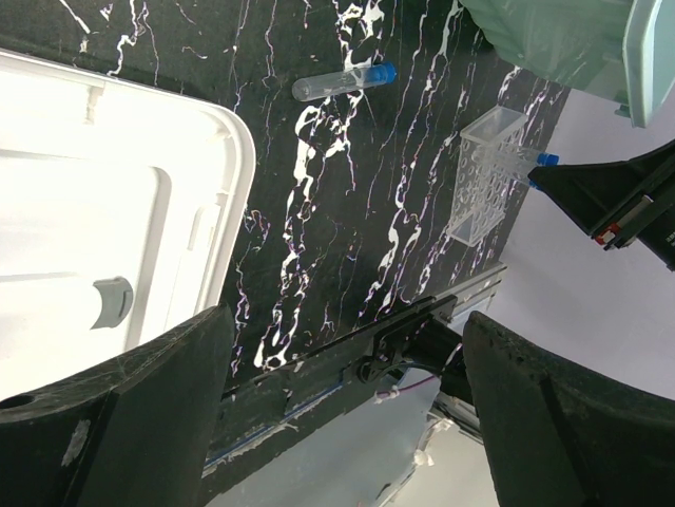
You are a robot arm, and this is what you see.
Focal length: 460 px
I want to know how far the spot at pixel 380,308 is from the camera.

About 490 millimeters

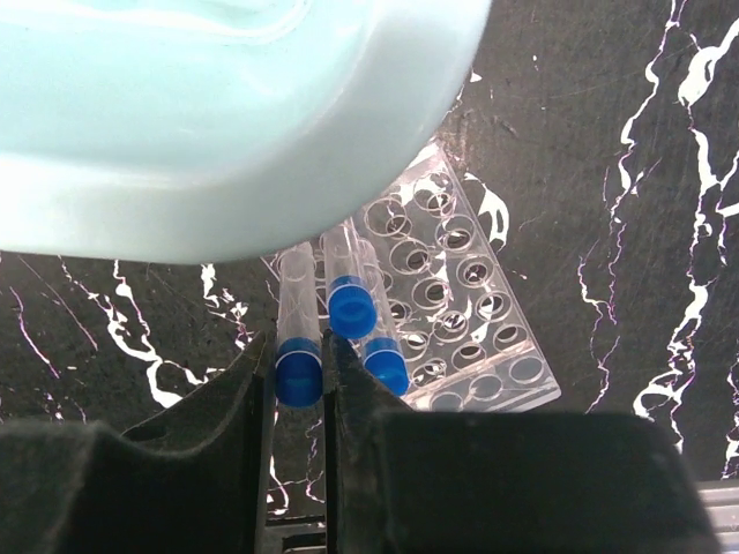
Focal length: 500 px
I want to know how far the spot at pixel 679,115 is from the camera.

About 208 millimeters

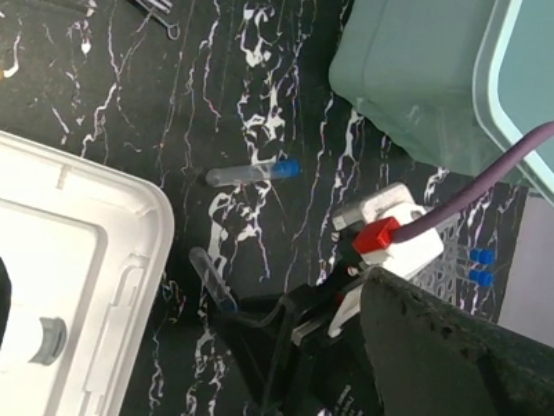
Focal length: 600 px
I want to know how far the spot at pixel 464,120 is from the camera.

About 412 millimeters

